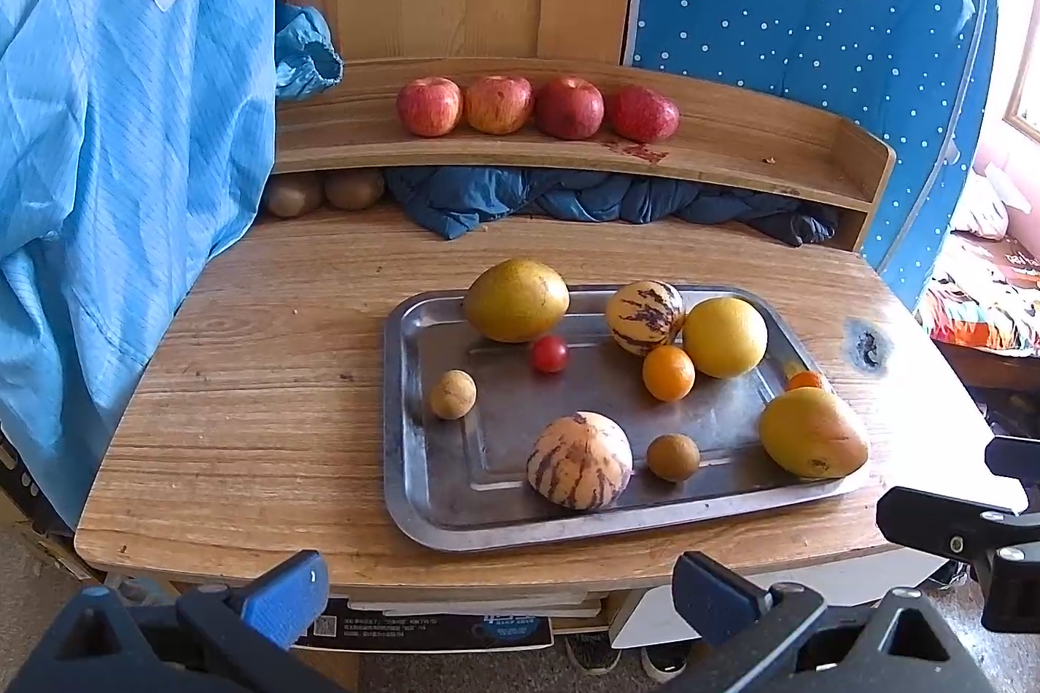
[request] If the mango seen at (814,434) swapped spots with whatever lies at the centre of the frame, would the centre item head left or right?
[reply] right
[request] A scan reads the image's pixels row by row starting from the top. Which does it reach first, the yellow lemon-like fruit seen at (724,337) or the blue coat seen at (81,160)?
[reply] the blue coat
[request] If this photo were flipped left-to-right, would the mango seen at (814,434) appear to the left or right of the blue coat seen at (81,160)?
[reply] left
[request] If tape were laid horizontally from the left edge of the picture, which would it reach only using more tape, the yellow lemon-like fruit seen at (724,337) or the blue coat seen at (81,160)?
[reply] the yellow lemon-like fruit
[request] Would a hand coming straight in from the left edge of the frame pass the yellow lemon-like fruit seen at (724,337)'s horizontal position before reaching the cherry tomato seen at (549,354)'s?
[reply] no
